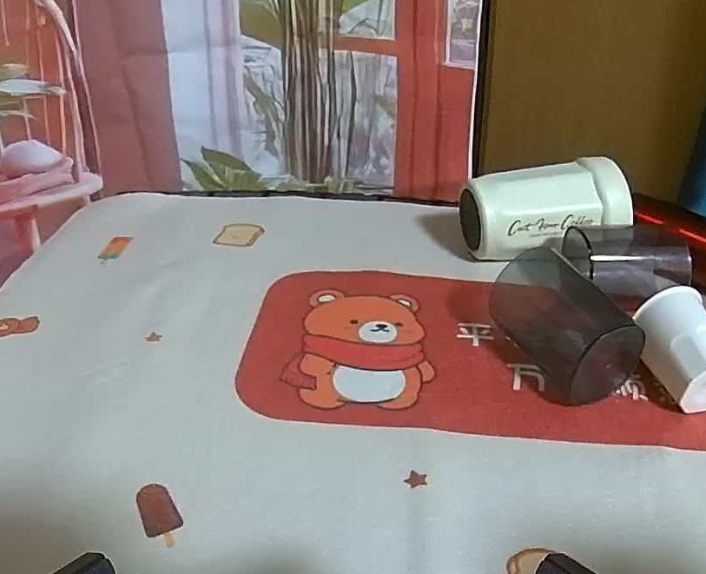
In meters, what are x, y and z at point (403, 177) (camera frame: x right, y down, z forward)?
(0.067, -0.147, 0.856)

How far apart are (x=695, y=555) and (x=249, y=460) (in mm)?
255

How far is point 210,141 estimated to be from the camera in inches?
31.99

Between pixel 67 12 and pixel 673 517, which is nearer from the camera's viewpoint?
pixel 673 517

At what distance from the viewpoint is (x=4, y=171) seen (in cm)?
78.1

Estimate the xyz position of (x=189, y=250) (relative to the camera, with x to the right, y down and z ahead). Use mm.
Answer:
(-143, -35, 563)

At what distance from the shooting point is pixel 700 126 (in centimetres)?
59.6

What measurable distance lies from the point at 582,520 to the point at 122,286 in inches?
15.36

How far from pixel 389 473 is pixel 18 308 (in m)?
0.340

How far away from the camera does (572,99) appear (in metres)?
0.715

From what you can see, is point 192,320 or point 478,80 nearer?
point 192,320

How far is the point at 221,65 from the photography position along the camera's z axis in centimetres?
76.3

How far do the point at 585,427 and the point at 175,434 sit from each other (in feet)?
0.819

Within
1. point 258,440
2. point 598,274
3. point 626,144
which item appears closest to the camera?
point 258,440

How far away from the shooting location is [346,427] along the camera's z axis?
37.5 centimetres

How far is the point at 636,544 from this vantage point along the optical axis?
11.88 inches

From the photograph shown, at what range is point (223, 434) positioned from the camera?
1.203 ft

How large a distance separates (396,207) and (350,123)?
8.76 inches

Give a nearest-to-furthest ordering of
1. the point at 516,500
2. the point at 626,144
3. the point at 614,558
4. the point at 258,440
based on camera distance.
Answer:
the point at 614,558 < the point at 516,500 < the point at 258,440 < the point at 626,144

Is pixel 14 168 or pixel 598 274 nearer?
pixel 598 274

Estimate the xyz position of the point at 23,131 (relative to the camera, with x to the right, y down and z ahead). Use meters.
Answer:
(-0.424, -0.221, 0.763)

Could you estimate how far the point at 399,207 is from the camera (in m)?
0.639

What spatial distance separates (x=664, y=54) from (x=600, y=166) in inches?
8.23
